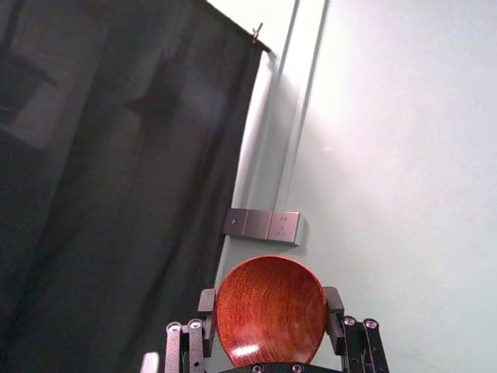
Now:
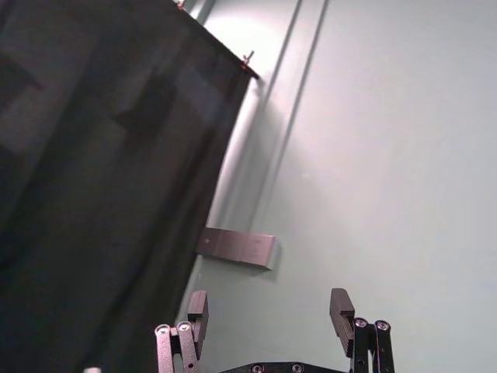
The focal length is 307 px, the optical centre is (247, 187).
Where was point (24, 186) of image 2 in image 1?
[54, 183]
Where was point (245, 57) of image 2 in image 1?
[254, 30]
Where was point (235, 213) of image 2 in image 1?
[258, 192]
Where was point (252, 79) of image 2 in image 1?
[264, 53]
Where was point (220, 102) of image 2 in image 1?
[233, 81]
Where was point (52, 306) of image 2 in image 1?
[94, 294]
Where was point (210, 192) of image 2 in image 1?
[231, 173]
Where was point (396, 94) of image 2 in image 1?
[418, 54]
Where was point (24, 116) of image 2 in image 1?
[45, 116]
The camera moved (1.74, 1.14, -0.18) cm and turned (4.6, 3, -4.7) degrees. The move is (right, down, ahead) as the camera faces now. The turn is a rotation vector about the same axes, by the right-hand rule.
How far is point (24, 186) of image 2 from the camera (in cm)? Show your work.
Same point in image 1: (54, 183)
Lens distortion: small
Without the rotation = (54, 183) rotated by (-4.6, -3, 4.7) degrees = (31, 191)
Shift in x = 31 - 24 = 7 px, too small to triangulate
Estimated depth ~ 68.1 cm
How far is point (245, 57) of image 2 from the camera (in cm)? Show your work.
Same point in image 1: (254, 30)
Lens distortion: small
Without the rotation = (254, 30) rotated by (-4.6, -3, 4.7) degrees = (249, 60)
Shift in x = 249 - 245 = 4 px, too small to triangulate
Estimated depth ~ 114.7 cm
